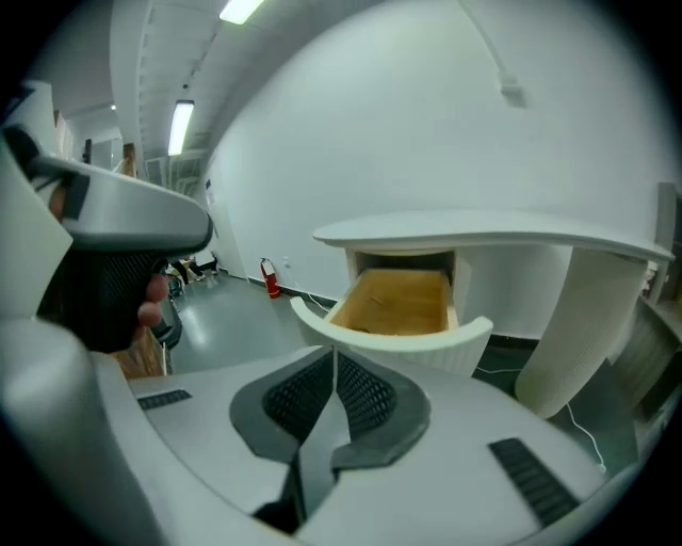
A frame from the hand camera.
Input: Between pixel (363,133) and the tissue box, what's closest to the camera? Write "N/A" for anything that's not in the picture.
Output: N/A
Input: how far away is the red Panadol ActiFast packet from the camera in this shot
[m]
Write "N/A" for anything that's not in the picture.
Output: N/A
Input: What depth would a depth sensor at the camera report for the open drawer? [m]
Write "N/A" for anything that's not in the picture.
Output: 0.45 m
